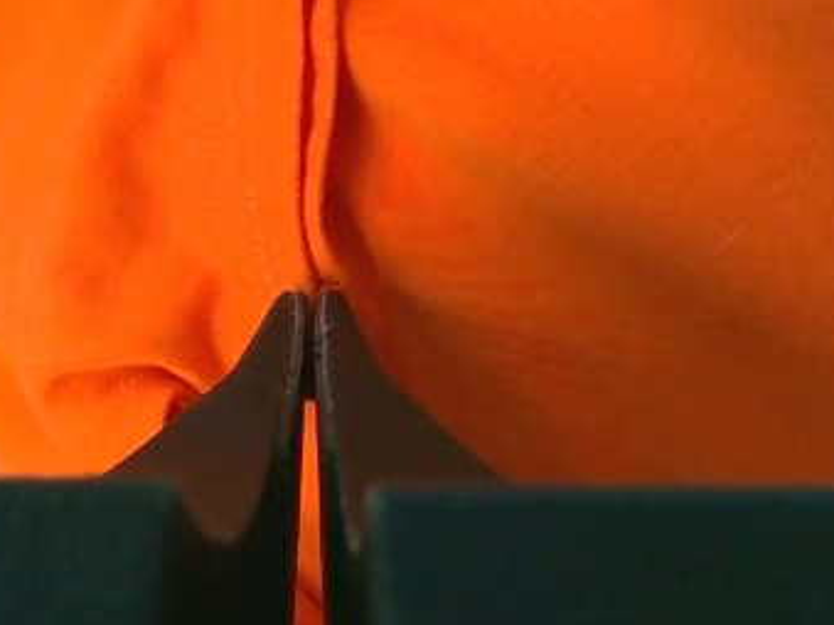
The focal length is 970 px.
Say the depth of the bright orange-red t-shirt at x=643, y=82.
The depth is 0.120 m.

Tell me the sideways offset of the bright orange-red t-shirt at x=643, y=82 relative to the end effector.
Around 0.041 m to the right.

